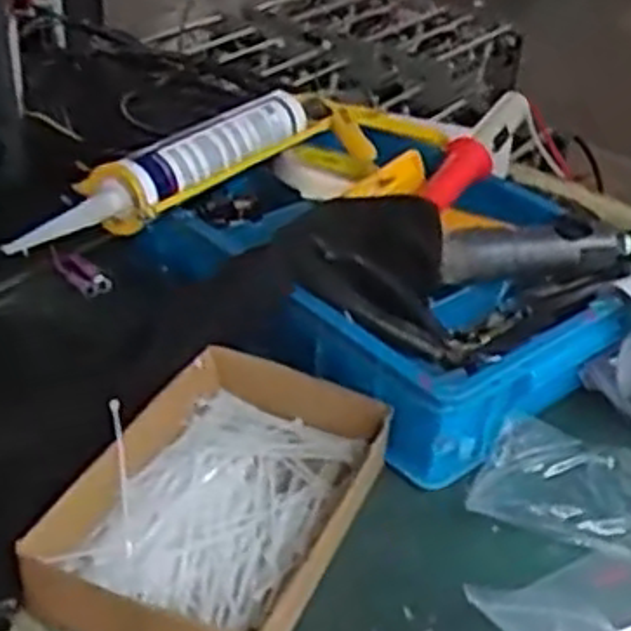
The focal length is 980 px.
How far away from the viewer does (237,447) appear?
25.03 inches

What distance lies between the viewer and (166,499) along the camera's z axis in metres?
0.587

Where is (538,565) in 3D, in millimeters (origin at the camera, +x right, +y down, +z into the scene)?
(136, 153, 594)

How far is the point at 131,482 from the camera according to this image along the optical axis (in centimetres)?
59.0

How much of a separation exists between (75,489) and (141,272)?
302 millimetres

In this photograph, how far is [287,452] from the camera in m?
0.639

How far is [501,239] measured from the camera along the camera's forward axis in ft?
2.389

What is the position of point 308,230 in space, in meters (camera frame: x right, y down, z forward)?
(-0.005, -0.063, 0.720)

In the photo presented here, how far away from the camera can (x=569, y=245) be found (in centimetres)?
72.3

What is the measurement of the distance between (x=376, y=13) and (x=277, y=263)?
7.282 ft

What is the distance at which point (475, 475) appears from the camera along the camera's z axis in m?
0.639

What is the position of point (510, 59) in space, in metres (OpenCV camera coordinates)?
(0.550, -0.721, 2.749)

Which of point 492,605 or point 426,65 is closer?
point 492,605

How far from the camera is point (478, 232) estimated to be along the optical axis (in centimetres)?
73.9

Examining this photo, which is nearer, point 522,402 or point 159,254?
point 522,402

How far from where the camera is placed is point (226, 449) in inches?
24.82

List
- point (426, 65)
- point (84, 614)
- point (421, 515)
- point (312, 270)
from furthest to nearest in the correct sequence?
1. point (426, 65)
2. point (312, 270)
3. point (421, 515)
4. point (84, 614)

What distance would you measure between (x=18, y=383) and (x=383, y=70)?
1.983 meters

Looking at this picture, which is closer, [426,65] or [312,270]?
[312,270]

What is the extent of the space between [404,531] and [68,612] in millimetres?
205

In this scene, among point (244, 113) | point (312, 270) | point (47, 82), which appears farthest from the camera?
point (47, 82)

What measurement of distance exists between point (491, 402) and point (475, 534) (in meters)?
0.084

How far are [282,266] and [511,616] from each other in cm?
29.5
